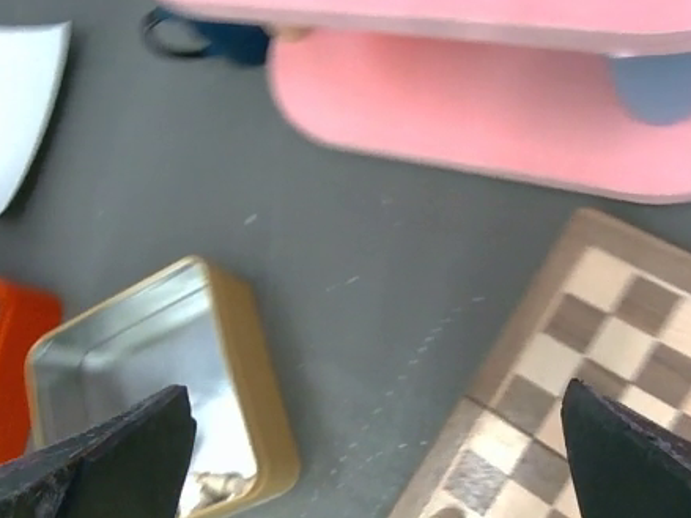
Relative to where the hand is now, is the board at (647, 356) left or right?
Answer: right
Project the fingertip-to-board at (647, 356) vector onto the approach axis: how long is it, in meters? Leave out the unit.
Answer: 0.133
